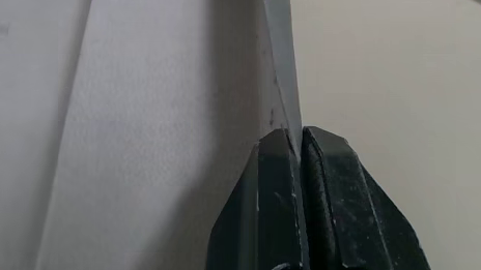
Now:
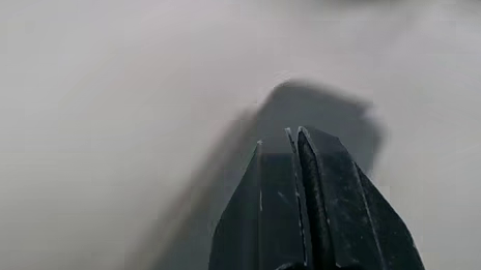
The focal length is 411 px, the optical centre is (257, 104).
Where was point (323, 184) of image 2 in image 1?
on the gripper
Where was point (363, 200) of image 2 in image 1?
on the gripper
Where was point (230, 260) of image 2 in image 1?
on the gripper
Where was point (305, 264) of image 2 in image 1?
on the gripper
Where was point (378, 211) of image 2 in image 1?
on the gripper
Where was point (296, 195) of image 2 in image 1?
on the gripper
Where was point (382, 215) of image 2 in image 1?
on the gripper
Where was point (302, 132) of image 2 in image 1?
on the gripper
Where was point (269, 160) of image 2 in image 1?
on the gripper
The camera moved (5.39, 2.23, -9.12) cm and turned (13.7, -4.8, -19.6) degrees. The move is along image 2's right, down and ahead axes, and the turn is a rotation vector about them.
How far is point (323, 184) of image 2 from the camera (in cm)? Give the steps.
Same point in image 1: it moves with the camera, so can't triangulate
Depth by eye ≈ 6.9 cm
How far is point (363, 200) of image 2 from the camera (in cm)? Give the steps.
Same point in image 1: it moves with the camera, so can't triangulate
Depth by eye ≈ 6.7 cm
